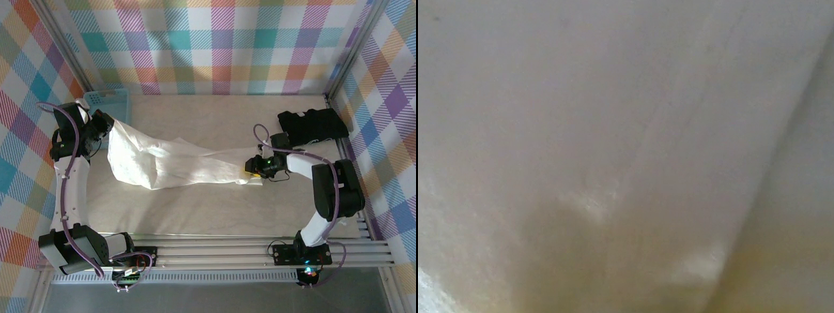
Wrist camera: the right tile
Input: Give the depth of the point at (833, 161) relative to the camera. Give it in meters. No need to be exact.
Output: Roughly 0.08 m.
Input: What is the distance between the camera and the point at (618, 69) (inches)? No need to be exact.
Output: Roughly 4 in.
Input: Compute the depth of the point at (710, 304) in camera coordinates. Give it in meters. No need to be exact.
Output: Roughly 0.09 m.
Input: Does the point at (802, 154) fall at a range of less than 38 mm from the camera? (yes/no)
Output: No.
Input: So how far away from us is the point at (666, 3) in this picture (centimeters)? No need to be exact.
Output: Roughly 10 cm.
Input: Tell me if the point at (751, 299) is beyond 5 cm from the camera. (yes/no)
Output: Yes.
